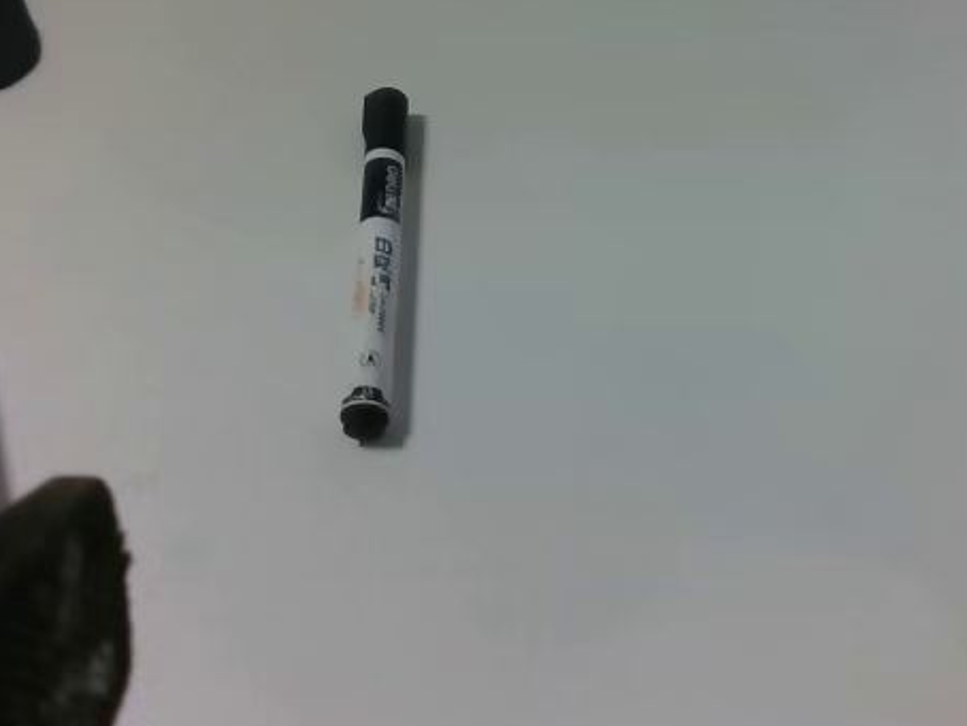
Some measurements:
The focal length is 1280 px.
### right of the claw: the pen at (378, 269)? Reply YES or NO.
NO

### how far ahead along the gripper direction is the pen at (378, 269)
0.295 metres

